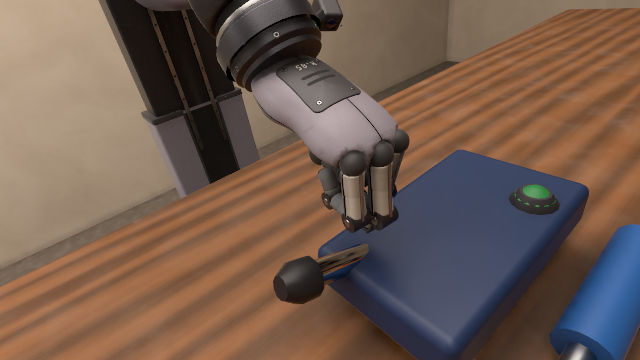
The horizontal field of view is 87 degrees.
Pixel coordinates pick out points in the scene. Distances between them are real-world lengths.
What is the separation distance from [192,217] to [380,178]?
315 mm

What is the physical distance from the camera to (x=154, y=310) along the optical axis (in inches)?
12.19

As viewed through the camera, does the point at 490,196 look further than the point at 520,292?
Yes

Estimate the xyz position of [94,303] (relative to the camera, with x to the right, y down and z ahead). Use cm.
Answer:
(-21.9, 12.0, 32.8)

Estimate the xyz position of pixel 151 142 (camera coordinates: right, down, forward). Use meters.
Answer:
(-1.030, -0.229, 2.060)

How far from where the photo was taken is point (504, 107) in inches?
22.09

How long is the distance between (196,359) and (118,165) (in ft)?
6.73

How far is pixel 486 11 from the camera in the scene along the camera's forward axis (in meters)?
3.23

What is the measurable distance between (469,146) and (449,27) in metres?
3.66

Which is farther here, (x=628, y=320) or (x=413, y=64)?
(x=413, y=64)

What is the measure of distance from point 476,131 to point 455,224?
302mm

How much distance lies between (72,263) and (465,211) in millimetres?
420

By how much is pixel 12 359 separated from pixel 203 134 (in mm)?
724

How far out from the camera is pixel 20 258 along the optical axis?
5.993 feet

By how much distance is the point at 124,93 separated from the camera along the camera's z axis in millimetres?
1883

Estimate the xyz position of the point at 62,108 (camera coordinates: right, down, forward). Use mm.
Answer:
(-1321, -367, 1729)

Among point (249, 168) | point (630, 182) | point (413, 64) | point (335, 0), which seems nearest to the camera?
point (335, 0)

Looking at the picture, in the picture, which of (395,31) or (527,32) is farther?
(395,31)

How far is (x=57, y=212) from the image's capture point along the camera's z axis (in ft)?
6.12

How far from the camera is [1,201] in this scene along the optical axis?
1696mm

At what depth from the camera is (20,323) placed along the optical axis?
0.32 m

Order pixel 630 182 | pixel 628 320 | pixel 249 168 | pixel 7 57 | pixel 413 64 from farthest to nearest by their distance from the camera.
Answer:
pixel 413 64
pixel 7 57
pixel 249 168
pixel 630 182
pixel 628 320

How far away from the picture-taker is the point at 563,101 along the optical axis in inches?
21.54
